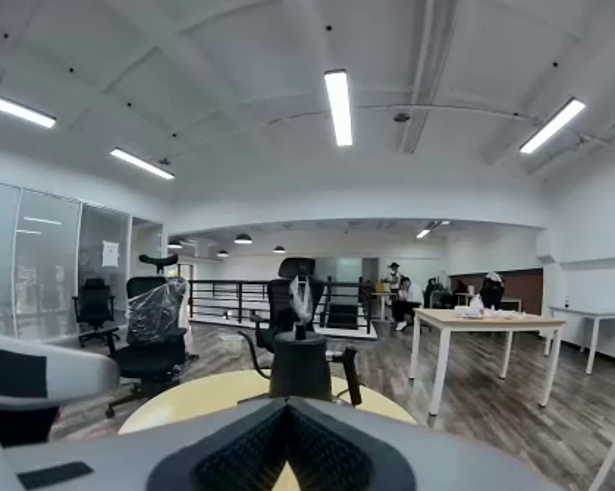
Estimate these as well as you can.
At which pixel can you see the kettle, and how far away, in m? (300, 362), 0.4 m
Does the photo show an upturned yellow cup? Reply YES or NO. NO
